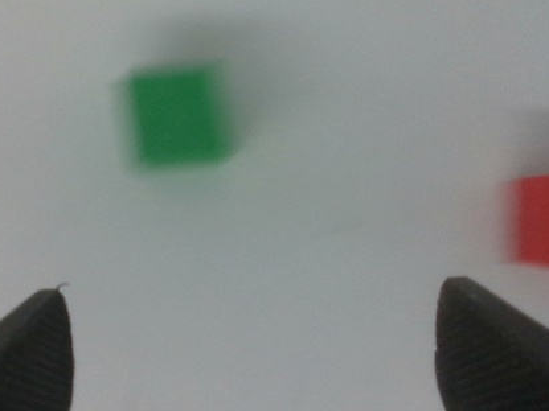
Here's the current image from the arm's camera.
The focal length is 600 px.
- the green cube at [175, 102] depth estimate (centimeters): 31
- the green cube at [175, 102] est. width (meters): 0.05
